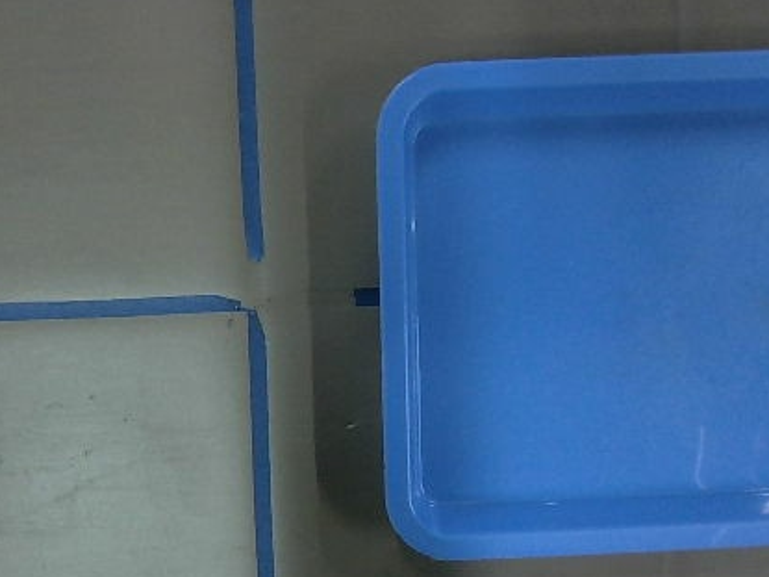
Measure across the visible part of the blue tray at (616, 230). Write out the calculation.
Actual span: about 26.5 cm
Edge pixels: (611, 58), (624, 551)
Span in pixels = sqrt((624 - 611)^2 + (551 - 58)^2) = 493 px
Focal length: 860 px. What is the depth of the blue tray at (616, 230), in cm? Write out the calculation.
Distance = focal length * actual span / span in pixels = 860 * 26.5 / 493 = 46.2 cm
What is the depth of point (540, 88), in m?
0.444
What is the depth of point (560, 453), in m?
0.500
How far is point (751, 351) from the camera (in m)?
0.491
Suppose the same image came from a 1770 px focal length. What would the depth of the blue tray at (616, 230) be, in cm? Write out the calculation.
Distance = focal length * actual span / span in pixels = 1770 * 26.5 / 493 = 95.1 cm
